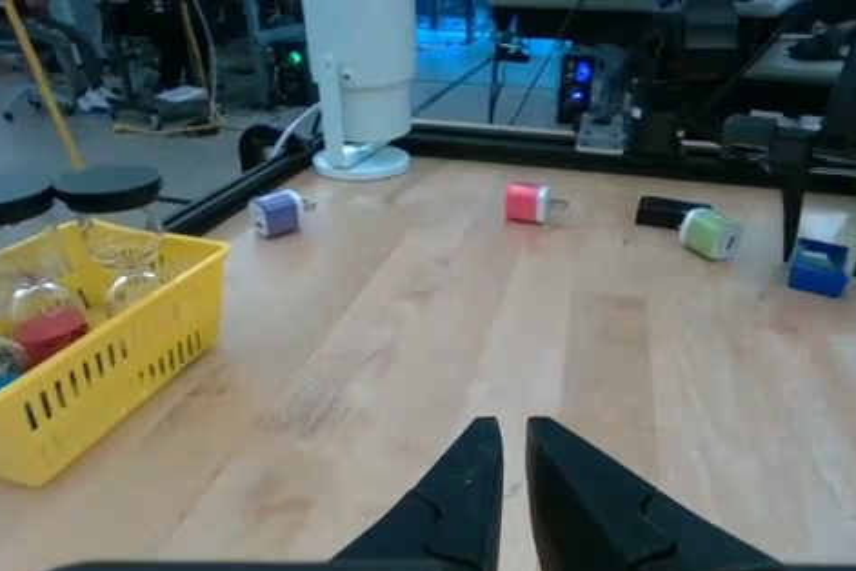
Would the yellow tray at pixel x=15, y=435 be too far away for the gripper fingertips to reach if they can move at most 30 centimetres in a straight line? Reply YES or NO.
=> NO
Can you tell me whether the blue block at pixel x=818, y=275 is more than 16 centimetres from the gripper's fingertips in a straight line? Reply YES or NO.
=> YES
